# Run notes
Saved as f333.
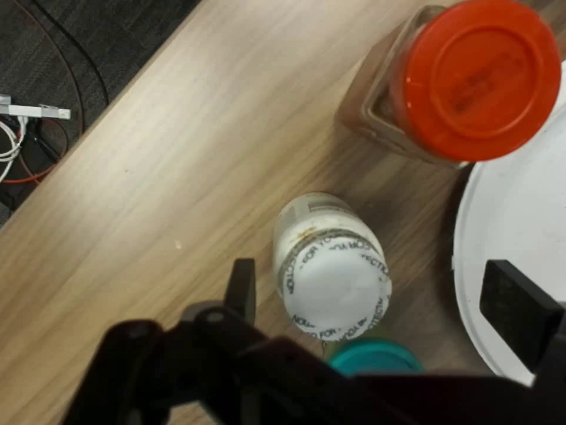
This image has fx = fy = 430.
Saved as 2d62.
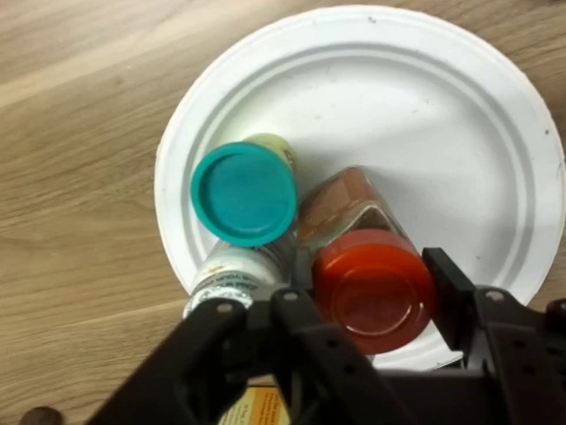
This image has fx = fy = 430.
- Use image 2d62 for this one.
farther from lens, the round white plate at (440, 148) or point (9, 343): point (9, 343)
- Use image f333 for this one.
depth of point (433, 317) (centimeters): 24.7
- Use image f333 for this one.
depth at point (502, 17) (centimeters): 11.3
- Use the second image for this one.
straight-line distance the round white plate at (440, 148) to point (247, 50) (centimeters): 11.1
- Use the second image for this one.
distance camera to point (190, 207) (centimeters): 25.5
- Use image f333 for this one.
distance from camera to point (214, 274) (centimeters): 24.1
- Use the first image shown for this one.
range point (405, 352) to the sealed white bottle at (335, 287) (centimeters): 6.6
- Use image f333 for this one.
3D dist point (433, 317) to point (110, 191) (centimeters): 19.3
